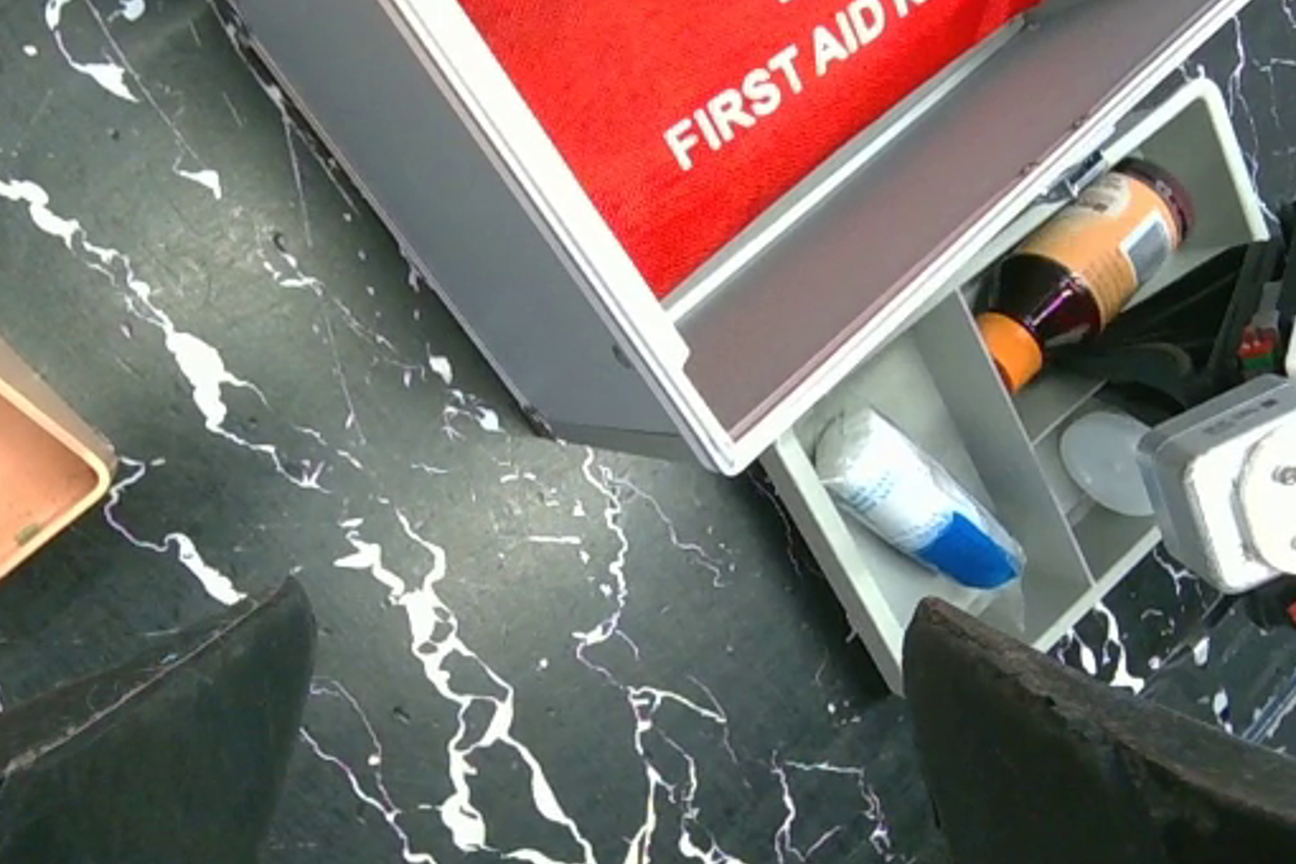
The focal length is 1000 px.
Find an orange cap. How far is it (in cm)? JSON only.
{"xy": [1020, 357], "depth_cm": 35.9}
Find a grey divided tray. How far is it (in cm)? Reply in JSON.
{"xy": [928, 382], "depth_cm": 37.7}
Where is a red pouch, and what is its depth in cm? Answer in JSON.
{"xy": [697, 29], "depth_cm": 28.9}
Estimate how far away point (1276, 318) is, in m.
0.27
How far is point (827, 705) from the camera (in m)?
0.38
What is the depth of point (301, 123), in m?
0.28
